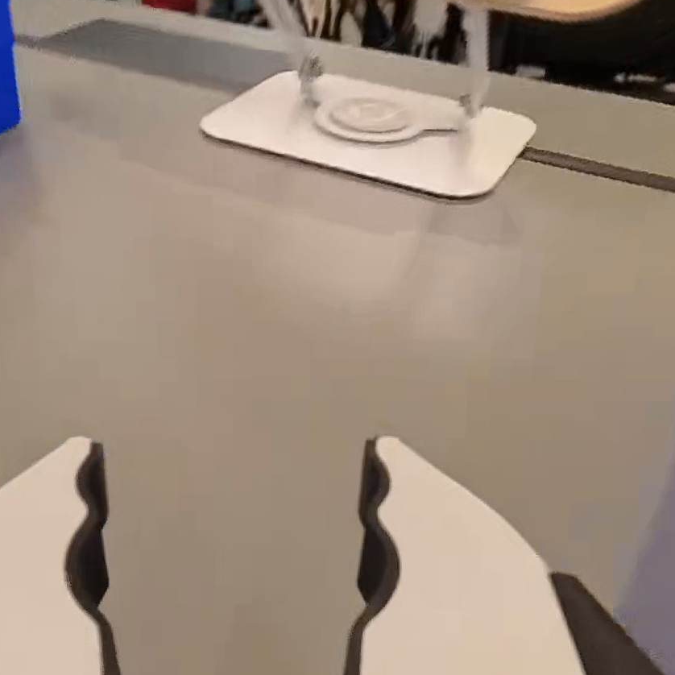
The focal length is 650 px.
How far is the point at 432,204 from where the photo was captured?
1.544 feet

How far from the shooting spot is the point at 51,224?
40.4cm

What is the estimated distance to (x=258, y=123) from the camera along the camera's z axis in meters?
0.55

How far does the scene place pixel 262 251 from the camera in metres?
0.40

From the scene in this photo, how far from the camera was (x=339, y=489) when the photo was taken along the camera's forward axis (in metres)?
0.26

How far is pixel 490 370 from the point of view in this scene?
33.0 centimetres

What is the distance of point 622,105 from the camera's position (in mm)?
652

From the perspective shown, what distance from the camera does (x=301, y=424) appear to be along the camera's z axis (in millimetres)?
284
